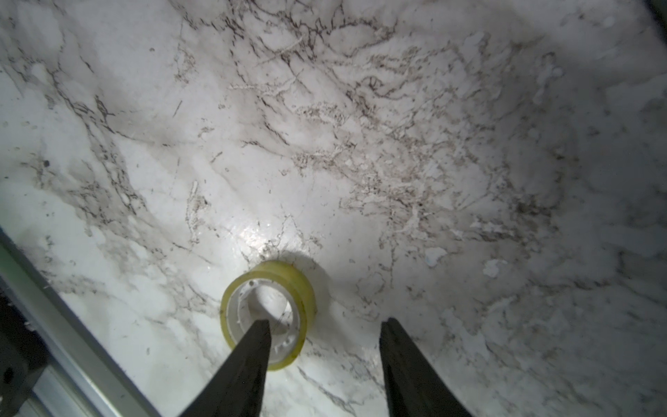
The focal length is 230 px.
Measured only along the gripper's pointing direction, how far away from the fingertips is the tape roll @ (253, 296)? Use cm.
2.7 cm.
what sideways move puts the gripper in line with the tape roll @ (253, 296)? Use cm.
Left: 3.9 cm.
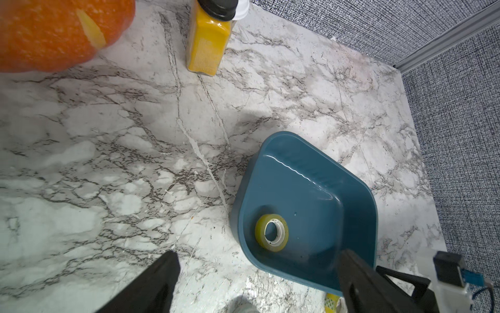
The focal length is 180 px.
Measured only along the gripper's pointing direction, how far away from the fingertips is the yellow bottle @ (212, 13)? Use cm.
15.8 cm.
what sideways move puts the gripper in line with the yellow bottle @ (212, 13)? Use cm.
Left: 4.3 cm.
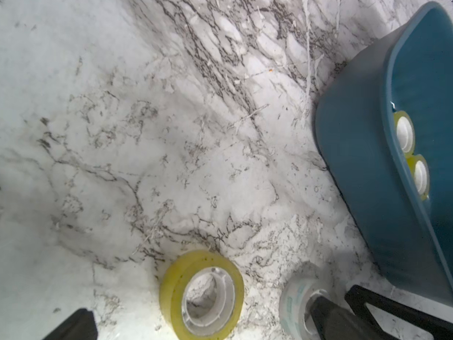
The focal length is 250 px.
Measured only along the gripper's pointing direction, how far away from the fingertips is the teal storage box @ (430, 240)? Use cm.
7.6 cm.
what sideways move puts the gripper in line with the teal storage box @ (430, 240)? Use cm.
Right: 15.9 cm.
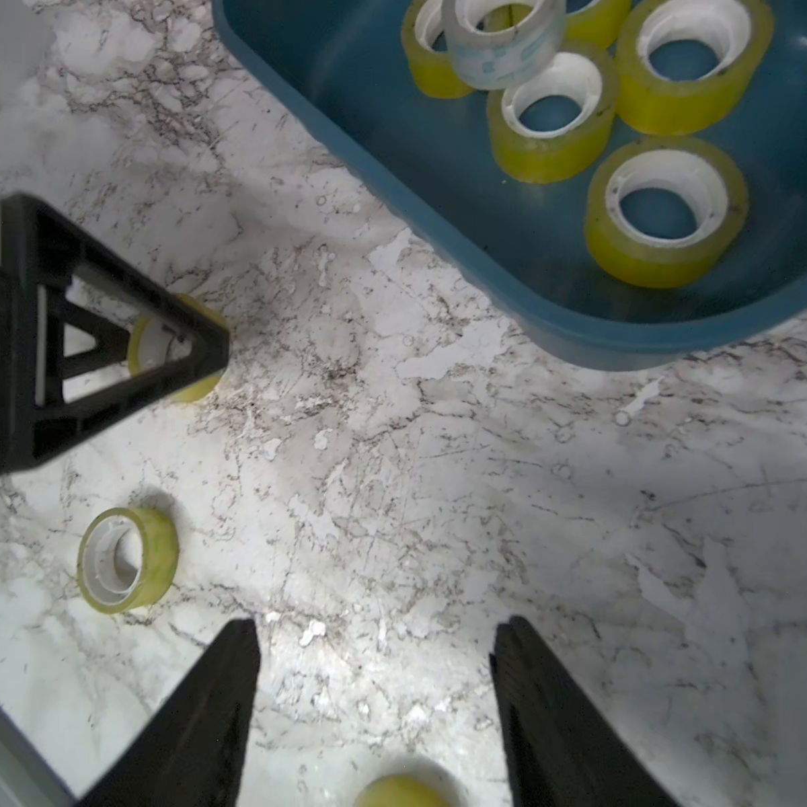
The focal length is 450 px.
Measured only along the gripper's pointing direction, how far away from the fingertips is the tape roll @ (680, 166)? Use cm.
11.3 cm.
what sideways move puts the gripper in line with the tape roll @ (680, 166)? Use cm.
Right: 10.5 cm.
